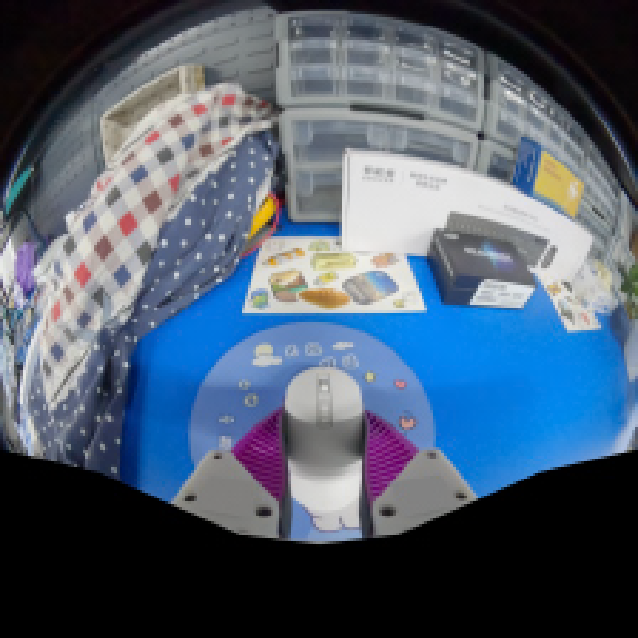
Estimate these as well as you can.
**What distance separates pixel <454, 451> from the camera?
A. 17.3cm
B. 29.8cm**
A. 17.3cm

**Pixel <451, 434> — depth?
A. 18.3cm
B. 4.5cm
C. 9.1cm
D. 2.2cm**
A. 18.3cm

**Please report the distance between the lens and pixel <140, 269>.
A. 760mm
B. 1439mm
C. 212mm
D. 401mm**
C. 212mm

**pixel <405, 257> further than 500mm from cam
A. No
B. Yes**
A. No

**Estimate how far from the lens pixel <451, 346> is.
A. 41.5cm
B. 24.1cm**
B. 24.1cm

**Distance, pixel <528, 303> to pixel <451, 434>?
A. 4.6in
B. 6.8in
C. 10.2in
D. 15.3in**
C. 10.2in

